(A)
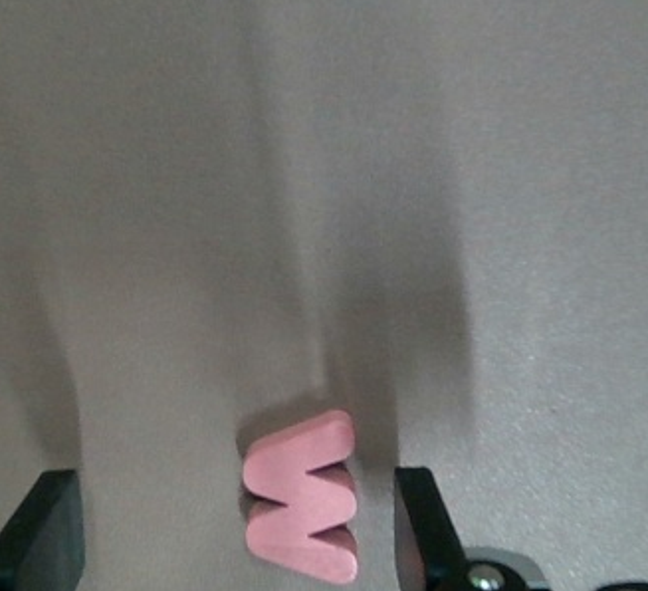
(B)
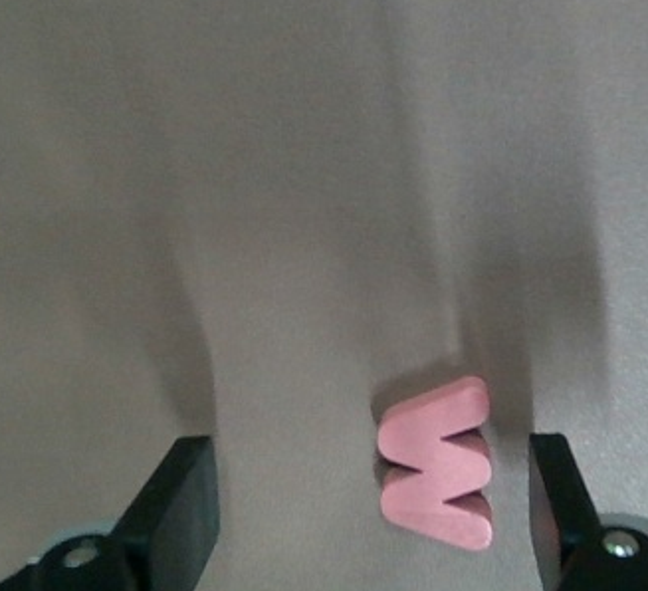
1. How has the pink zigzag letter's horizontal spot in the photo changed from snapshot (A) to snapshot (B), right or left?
Right.
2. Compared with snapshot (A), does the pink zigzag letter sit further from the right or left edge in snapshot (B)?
Left.
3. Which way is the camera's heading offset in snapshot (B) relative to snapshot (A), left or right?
Left.
